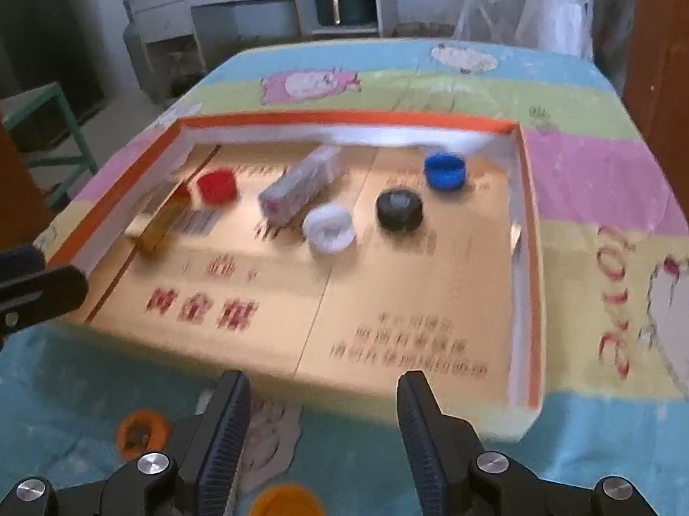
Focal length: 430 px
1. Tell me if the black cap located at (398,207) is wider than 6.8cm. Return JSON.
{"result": false}
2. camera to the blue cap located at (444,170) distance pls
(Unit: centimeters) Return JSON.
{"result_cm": 28.6}
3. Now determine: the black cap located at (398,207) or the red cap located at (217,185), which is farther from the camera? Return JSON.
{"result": "red cap"}
